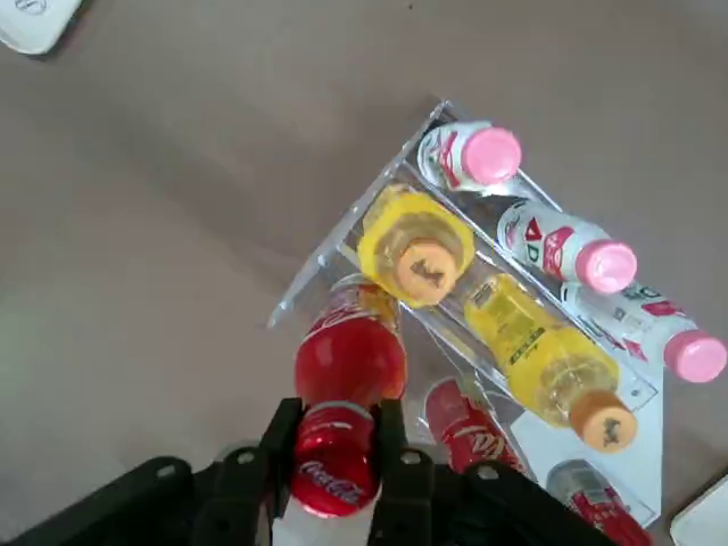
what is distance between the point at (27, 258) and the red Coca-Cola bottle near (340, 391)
55 centimeters
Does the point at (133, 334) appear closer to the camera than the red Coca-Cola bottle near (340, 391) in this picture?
no
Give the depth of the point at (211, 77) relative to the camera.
48 centimeters
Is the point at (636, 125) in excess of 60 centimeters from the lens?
no
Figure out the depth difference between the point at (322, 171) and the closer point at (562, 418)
24 centimeters
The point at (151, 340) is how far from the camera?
55 centimeters
